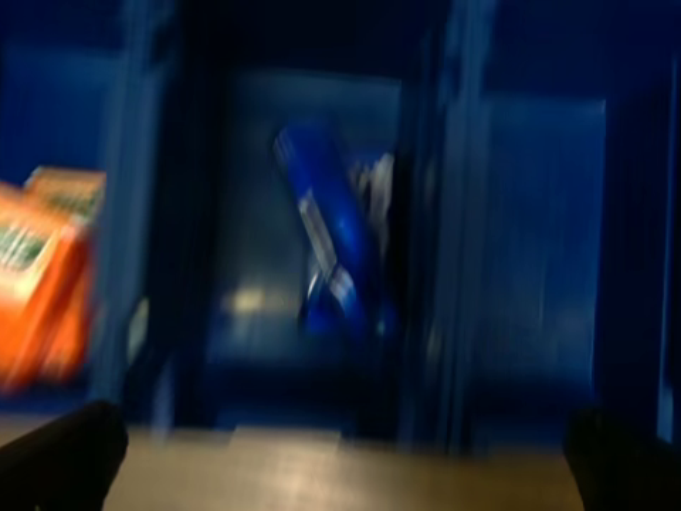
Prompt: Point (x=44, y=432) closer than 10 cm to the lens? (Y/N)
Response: Y

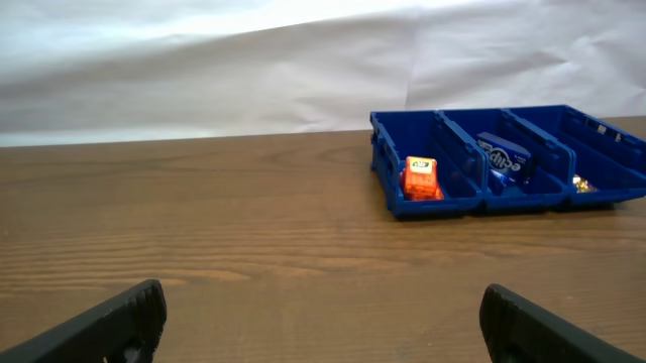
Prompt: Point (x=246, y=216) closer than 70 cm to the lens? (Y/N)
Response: Y

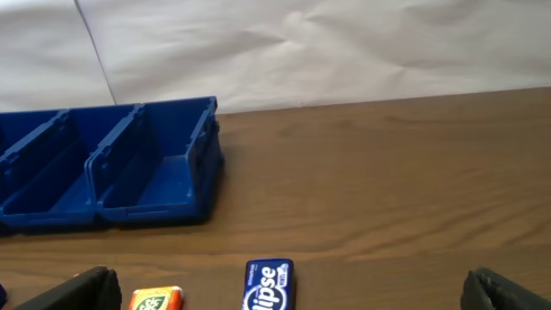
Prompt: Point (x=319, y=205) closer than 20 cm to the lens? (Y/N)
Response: N

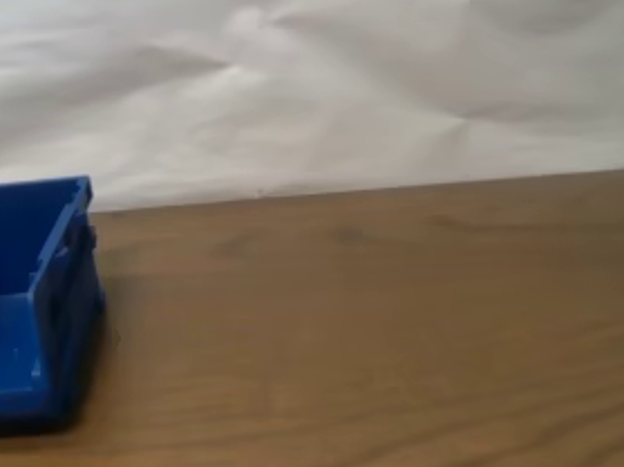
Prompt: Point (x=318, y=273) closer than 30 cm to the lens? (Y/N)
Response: N

